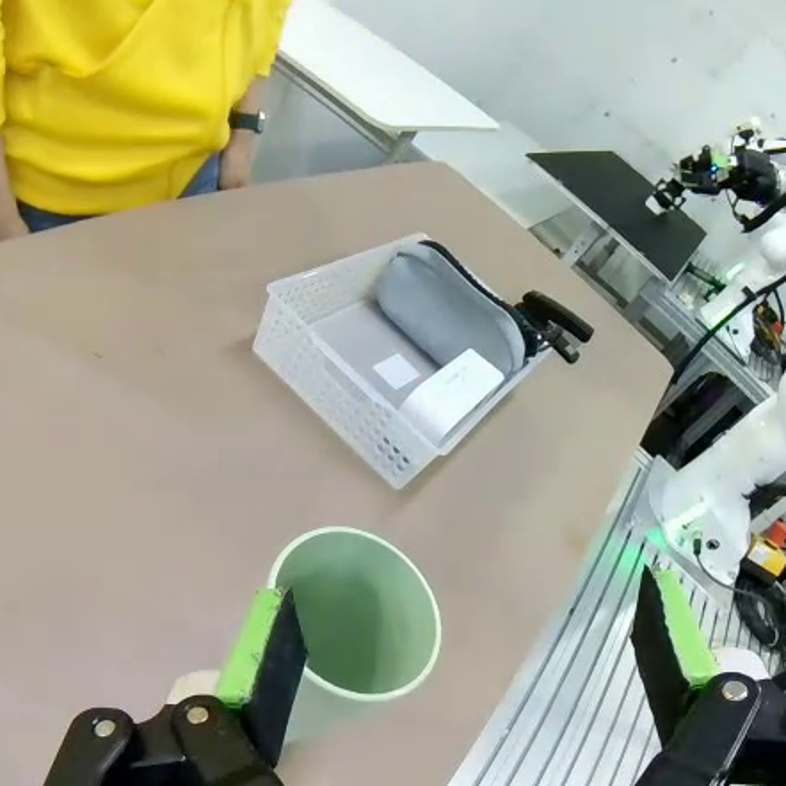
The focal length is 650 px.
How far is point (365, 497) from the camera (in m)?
0.552
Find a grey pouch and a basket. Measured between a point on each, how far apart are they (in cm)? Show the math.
Grey pouch: pixel (431, 297), depth ≈ 70.4 cm
Basket: pixel (329, 306), depth ≈ 68.3 cm
Gap in the image plane ≈ 11.0 cm
Depth gap = 70.4 - 68.3 = 2.1 cm
Straight-line distance = √(gap in the image plane² + depth gap²) = √(11.0² + 2.1²) = 11.2 cm
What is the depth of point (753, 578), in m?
1.008
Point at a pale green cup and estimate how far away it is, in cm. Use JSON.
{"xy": [365, 600], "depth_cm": 34.2}
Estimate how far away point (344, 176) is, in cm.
92.9
